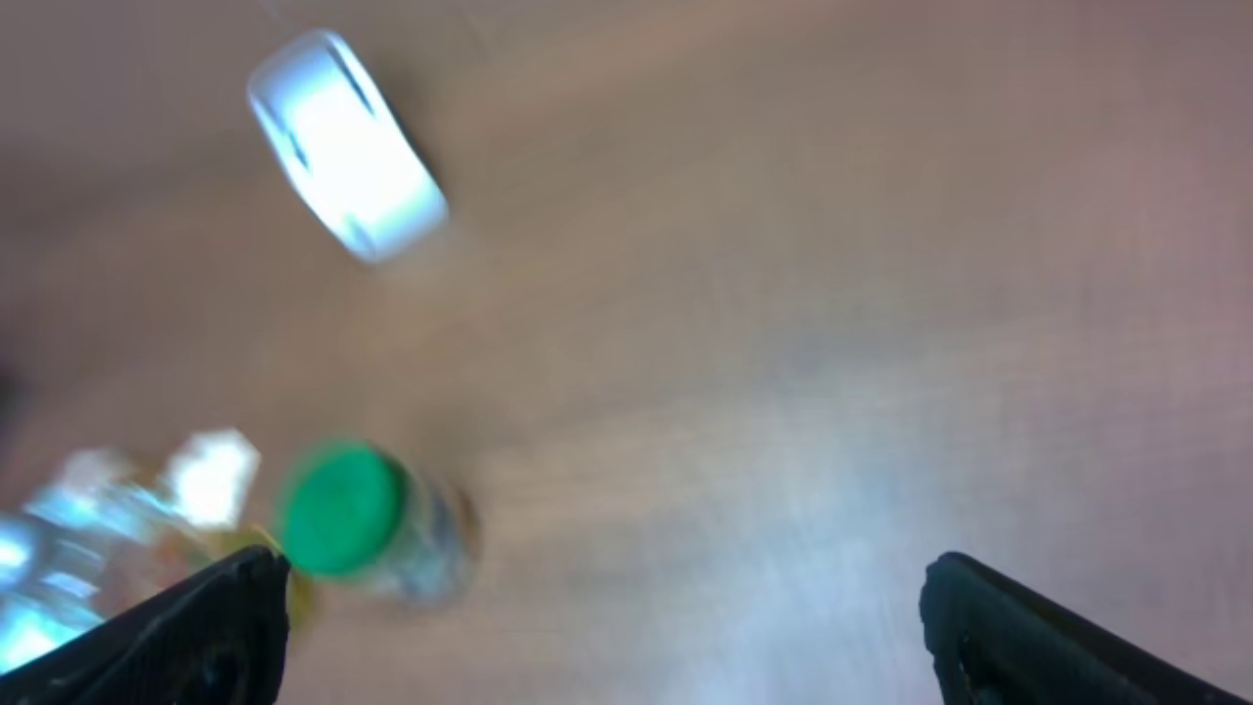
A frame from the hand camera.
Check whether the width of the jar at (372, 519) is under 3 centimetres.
No
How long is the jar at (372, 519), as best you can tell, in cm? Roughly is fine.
10 centimetres
